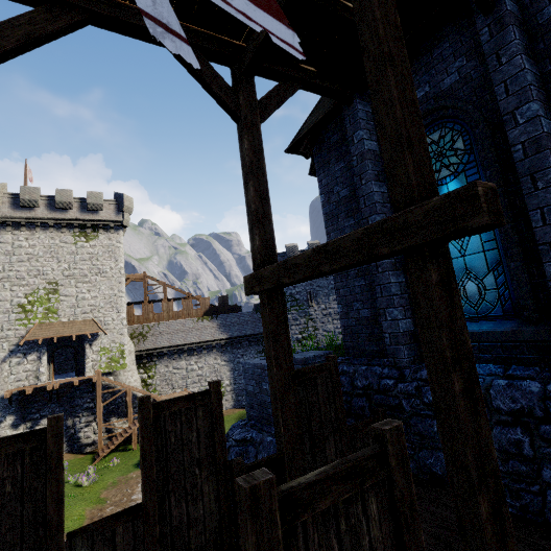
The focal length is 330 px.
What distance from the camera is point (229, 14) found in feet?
17.3

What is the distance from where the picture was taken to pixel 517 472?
465 centimetres

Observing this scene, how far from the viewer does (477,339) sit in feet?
18.0

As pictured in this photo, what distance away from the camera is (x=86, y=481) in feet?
74.1

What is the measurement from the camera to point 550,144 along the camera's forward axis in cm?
426

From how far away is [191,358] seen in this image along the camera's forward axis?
120 ft

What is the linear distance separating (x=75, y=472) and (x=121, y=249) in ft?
61.5

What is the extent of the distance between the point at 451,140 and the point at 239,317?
33.6 meters

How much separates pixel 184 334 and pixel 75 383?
35.0 feet

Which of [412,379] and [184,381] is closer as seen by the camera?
[412,379]

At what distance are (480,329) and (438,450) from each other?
7.01 feet

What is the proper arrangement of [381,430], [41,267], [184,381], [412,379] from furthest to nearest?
[184,381] > [41,267] > [412,379] > [381,430]

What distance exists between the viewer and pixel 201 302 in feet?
124

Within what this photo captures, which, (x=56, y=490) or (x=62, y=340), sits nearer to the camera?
(x=56, y=490)

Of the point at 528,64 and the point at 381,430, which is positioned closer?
the point at 381,430

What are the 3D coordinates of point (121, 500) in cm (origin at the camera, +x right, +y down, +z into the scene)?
(-900, 1312, 2064)

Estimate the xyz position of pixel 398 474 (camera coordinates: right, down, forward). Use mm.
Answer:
(742, 1191, 2075)

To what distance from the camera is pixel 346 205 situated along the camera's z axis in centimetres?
818

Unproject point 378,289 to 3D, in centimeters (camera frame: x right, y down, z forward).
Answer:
(214, 27, 691)

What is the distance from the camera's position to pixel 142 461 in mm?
4251

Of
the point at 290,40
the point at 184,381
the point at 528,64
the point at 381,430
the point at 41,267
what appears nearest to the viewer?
the point at 381,430

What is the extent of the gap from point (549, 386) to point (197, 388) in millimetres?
35326

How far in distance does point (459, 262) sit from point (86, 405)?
1305 inches
